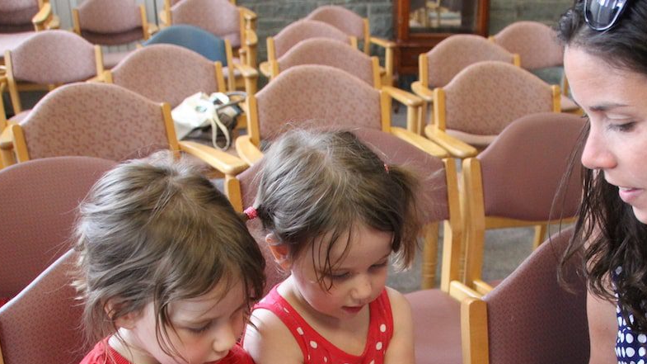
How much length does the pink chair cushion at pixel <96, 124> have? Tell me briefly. Looks like 37 cm.
